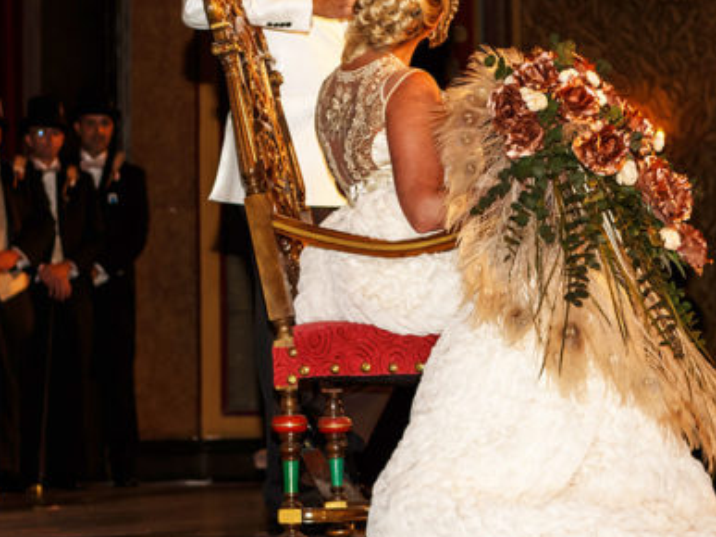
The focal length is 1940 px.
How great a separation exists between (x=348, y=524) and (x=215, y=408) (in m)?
4.04

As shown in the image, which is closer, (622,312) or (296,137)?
(622,312)

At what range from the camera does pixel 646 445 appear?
11.6ft

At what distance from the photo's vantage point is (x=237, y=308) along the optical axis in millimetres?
8138

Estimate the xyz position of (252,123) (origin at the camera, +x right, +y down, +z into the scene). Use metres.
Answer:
(-0.23, -0.31, 4.19)

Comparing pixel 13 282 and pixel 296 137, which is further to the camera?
pixel 13 282

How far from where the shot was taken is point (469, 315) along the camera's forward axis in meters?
3.67

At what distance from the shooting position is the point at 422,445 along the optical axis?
3605 millimetres

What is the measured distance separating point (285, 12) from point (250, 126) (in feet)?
0.93

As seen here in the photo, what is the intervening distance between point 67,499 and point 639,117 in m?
3.34

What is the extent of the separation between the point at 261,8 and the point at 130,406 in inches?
143

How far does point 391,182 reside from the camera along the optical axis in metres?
3.97

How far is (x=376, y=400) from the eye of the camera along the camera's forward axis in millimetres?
4377

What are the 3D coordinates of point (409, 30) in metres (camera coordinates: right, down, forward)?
(0.11, -0.49, 3.96)

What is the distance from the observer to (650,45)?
9.22m

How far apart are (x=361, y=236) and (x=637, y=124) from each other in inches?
24.7

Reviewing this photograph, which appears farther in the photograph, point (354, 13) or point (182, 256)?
point (182, 256)

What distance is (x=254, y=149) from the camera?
417 cm

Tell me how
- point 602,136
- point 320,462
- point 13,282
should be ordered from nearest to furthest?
point 602,136 → point 320,462 → point 13,282

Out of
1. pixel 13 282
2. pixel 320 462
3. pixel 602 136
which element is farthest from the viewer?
pixel 13 282

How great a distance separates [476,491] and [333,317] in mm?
696

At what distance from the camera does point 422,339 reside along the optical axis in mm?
4005

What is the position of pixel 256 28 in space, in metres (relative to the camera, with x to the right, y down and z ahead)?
(-0.22, -0.52, 4.23)
